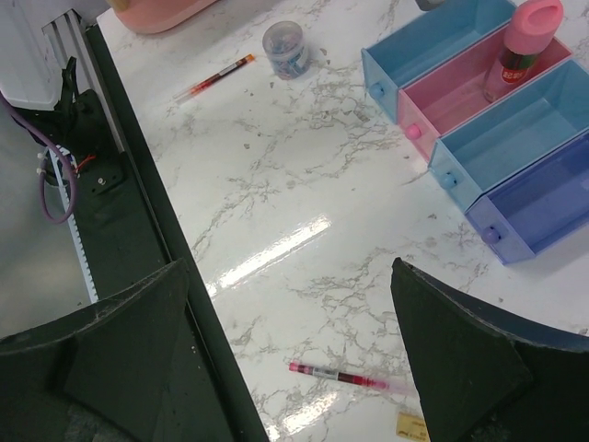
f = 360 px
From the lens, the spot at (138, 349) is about 10.3 centimeters away.
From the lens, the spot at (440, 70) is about 41.3 centimeters away.
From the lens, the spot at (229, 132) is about 53.8 centimeters away.
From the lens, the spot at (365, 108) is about 49.6 centimeters away.
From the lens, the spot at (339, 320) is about 43.3 centimeters away.
